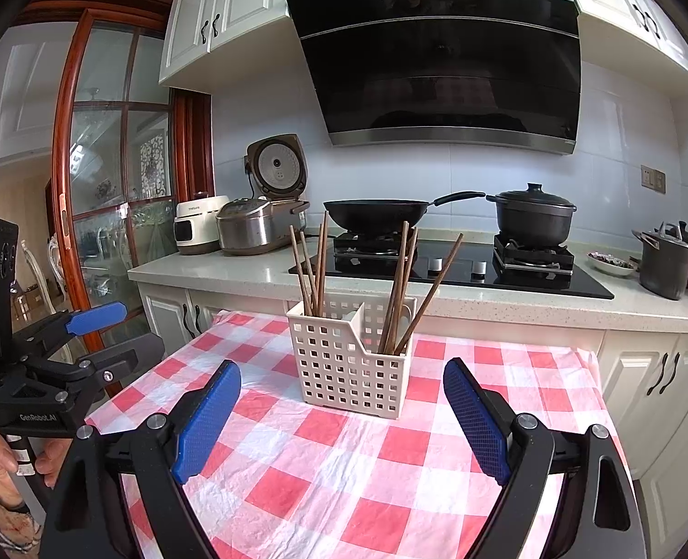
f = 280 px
Input: Which is closer to the camera if you compare the point at (551, 427) and the point at (154, 85)? Answer in JSON.
Output: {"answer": "point at (551, 427)"}
Input: From where this photo was taken, how far away is the point at (324, 496) in mm? Answer in JSON.
Output: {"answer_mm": 237}
Input: Does the point at (382, 344) fall at a range of less than 200 millimeters from the camera? Answer in JSON.
Output: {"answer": false}
Input: What's the camera depth reading for the point at (522, 274) in mm? Answer in JSON.
Output: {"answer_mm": 596}
Input: How much distance lies between the point at (324, 496) and the point at (154, 85), point to point in mm? Answer in JSON.
Output: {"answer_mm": 1720}
Input: closer to camera: the point at (232, 169) or the point at (515, 388)? Answer in JSON.
Output: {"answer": "point at (515, 388)"}
Input: Quick check: how far is the point at (232, 169) from the point at (522, 274) in mm? Answer in JSON.
Output: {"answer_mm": 1345}
Input: The point at (551, 427) and the point at (515, 388): distance in mm? Answer in JSON.
Output: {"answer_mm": 100}
